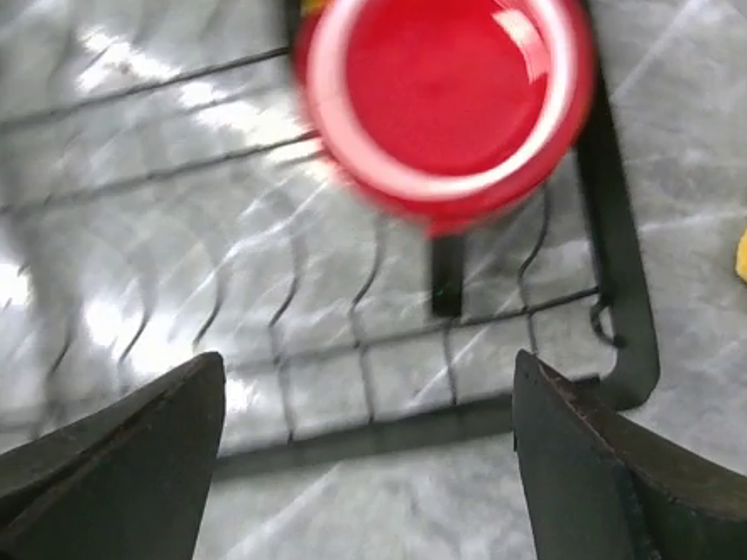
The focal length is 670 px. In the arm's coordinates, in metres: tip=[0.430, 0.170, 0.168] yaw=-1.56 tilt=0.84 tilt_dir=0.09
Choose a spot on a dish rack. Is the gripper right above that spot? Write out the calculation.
Dish rack: pixel (227, 244)
Spot straight below the gripper: (412, 317)
Offset right in the picture ≈ -0.085 m
Offset up in the picture ≈ 0.033 m
Picture right, in the arm's axes = (cos(yaw), sin(yaw)) = (cos(-1.56), sin(-1.56)) = (0.011, -1.000)
Picture up, in the arm's axes = (-sin(yaw), cos(yaw)) = (1.000, 0.011)
Move = offset right × picture right + offset up × picture up = -0.085 × (0.011, -1.000) + 0.033 × (1.000, 0.011) = (0.032, 0.085) m
Target = tip + move = (0.430, 0.170) + (0.032, 0.085) = (0.462, 0.255) m
Length of the move = √(0.032² + 0.085²) = 0.091 m
Lined up (within 0.02 m)? 0.091 ≥ 0.02, so no
